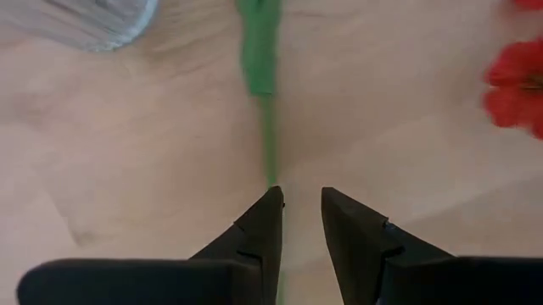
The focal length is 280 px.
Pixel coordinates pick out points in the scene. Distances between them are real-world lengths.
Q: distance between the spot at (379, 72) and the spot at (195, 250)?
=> Roughly 11.6 centimeters.
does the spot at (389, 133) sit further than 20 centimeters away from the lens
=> No
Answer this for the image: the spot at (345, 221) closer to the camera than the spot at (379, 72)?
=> Yes
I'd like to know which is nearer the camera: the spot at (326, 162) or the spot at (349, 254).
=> The spot at (349, 254) is closer.
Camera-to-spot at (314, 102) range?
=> Somewhere near 11.9 centimeters.
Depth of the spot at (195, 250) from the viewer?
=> The camera is 12.9 centimeters from the spot at (195, 250).
